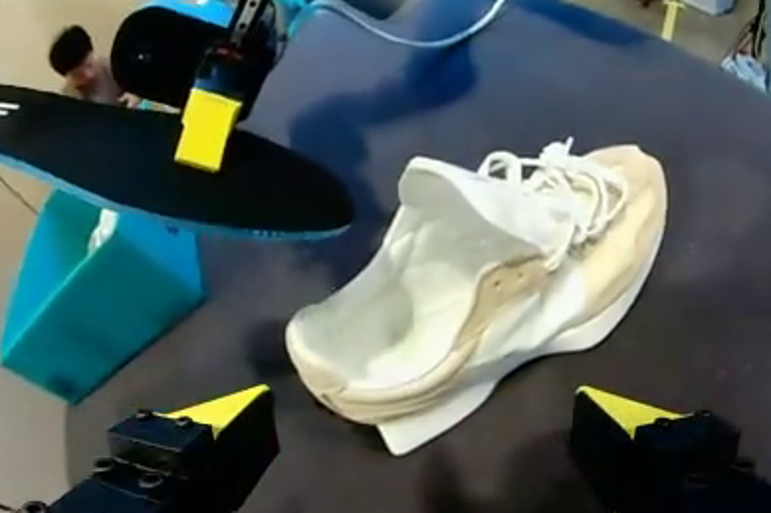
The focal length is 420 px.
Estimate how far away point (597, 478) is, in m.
0.088
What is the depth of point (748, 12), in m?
1.570
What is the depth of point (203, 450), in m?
0.064
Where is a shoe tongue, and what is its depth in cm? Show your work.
Pixel: (437, 197)
Endpoints: (402, 175), (565, 231)
Size in pixels = √((565 − 402)² + (231 − 175)²) = 172 px
Actual size ≈ 9.1 cm
Distance = focal length × actual size ÷ size in pixels = 420 × 9.1 ÷ 172 = 22.2 cm
